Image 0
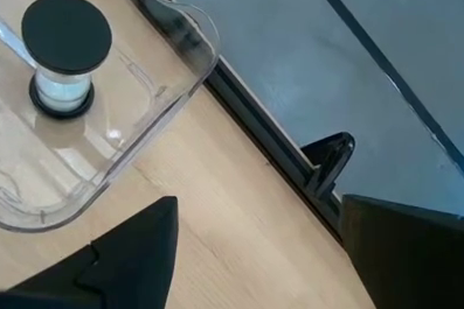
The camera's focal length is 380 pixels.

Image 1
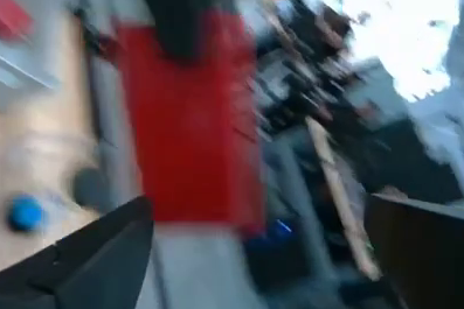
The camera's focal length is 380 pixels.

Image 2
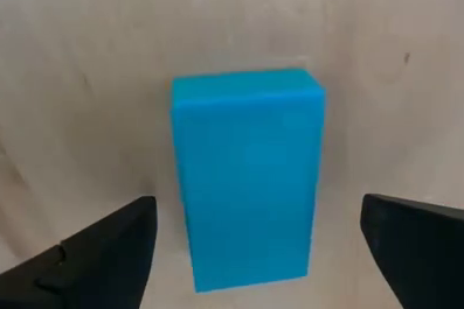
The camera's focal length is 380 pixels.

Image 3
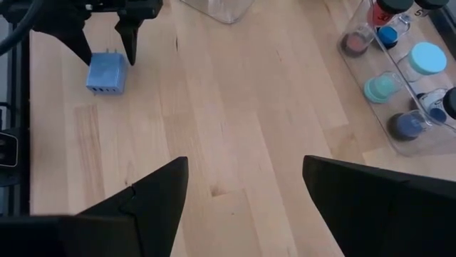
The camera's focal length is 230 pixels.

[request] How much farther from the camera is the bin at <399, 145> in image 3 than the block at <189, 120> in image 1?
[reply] 251 mm
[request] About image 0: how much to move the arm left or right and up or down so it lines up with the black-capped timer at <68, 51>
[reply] 99 mm to the left and 33 mm up
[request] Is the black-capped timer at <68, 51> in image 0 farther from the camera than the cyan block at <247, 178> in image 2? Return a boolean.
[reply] true
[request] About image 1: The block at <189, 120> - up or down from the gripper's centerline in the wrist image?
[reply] up
